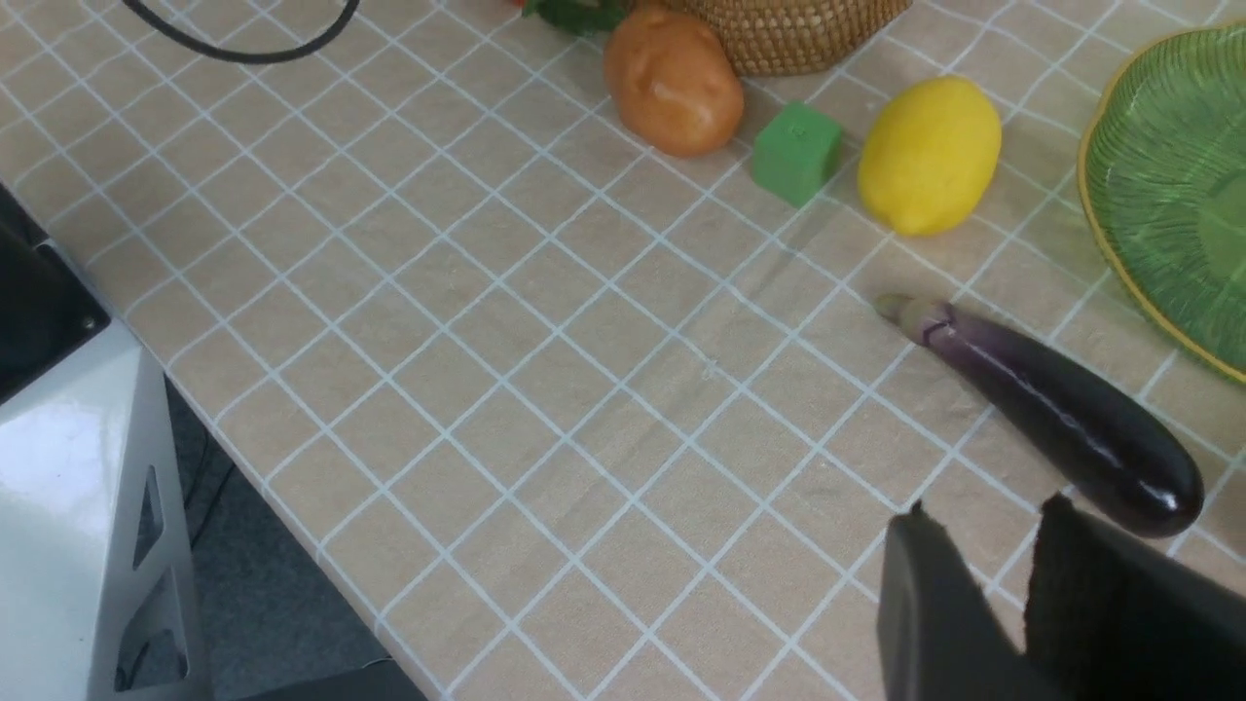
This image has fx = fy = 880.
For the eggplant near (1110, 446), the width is 39 mm.
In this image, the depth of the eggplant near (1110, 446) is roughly 382 mm.
